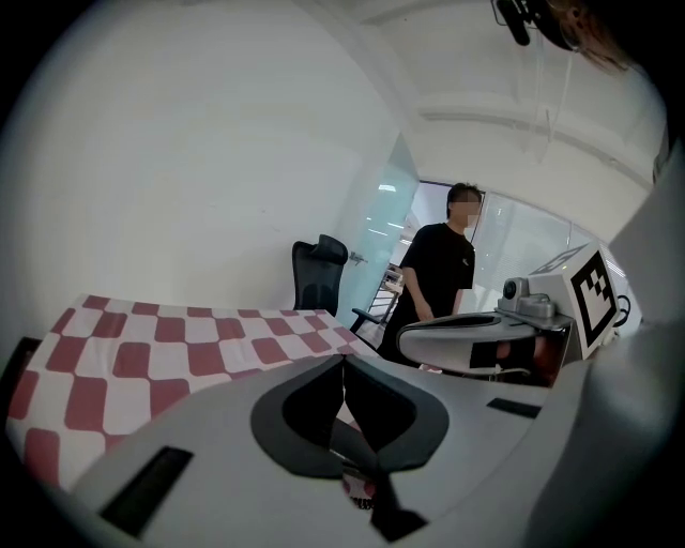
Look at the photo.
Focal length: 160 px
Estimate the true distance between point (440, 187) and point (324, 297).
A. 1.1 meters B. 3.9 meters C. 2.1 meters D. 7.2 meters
C.

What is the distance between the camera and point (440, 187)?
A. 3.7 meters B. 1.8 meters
B.

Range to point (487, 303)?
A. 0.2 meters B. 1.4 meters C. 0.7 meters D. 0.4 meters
B.

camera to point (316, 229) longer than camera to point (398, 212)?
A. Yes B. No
B.

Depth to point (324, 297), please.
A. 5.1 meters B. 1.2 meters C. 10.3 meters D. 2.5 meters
B.

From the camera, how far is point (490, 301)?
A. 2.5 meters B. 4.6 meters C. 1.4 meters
C.

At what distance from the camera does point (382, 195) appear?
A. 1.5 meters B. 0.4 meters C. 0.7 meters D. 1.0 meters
A.

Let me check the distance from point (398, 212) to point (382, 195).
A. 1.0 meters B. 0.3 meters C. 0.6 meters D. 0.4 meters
D.

